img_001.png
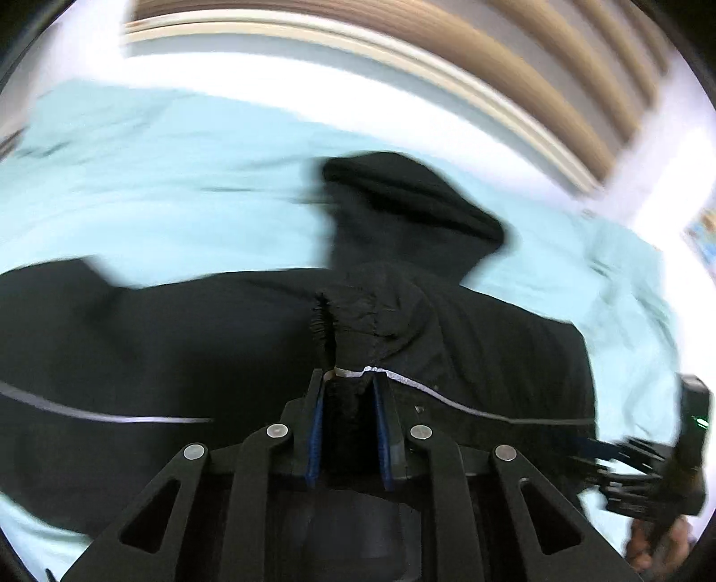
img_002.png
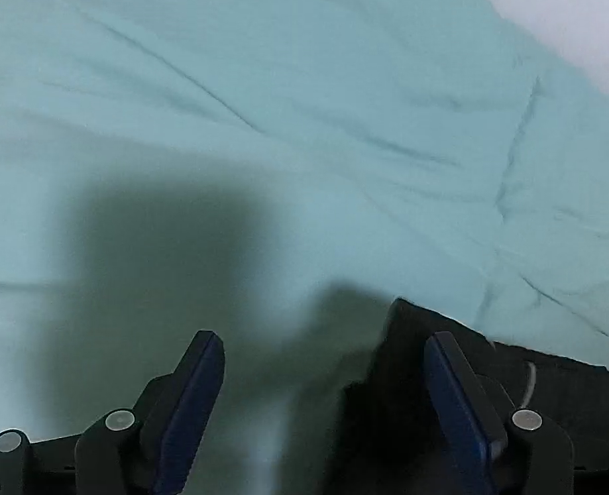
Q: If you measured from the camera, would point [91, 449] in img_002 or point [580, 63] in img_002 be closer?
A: Point [91, 449] in img_002.
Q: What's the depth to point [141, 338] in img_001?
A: About 16.6 centimetres.
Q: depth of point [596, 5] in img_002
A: About 36.2 centimetres.
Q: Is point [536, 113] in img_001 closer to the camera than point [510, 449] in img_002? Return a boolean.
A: False
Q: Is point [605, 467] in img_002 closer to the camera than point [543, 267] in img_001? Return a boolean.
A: True
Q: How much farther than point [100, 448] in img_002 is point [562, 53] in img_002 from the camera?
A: About 37.5 centimetres.
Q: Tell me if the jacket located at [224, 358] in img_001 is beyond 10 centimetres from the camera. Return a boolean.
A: True
